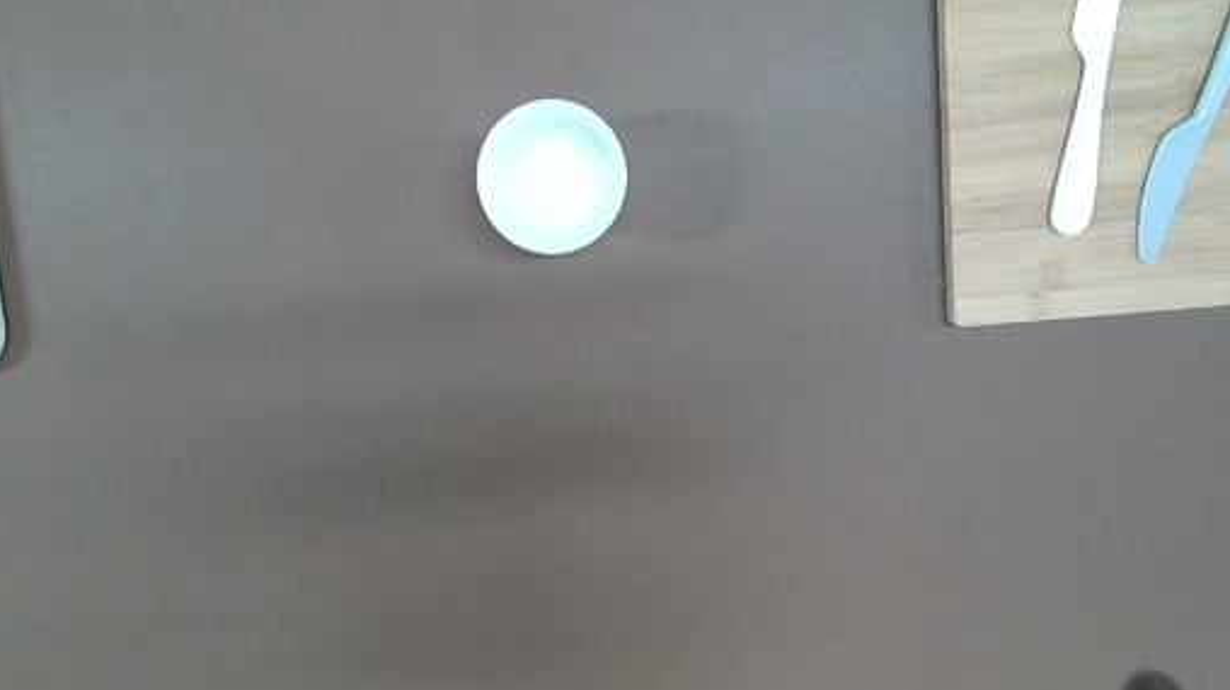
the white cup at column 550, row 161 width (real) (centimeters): 8
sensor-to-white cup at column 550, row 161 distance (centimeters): 48
